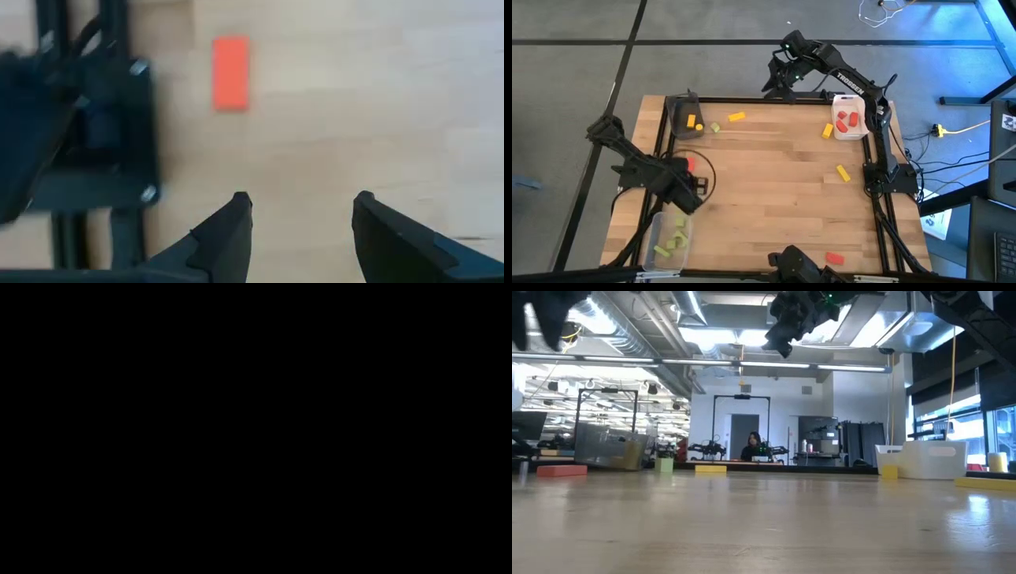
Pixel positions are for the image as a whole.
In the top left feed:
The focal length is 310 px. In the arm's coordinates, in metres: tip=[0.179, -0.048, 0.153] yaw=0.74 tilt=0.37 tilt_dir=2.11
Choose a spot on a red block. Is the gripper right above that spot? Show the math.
Red block: pixel (231, 71)
Going straight down, the gripper lands at: (265, 178)
Offset right in the picture ≈ -0.029 m
Offset up in the picture ≈ 0.093 m
Picture right, in the arm's axes = (cos(yaw), sin(yaw)) = (cos(0.74), sin(0.74)) = (0.738, 0.674)
Picture up, in the arm's axes = (-sin(yaw), cos(yaw)) = (-0.674, 0.738)
Move = offset right × picture right + offset up × picture up = -0.029 × (0.738, 0.674) + 0.093 × (-0.674, 0.738) = (-0.084, 0.049) m
Target = tip + move = (0.179, -0.048) + (-0.084, 0.049) = (0.095, 0.001) m
Distance to move = √((-0.084)² + 0.049²) = 0.097 m
Lined up (within 0.02 m)? 0.097 ≥ 0.02, so no
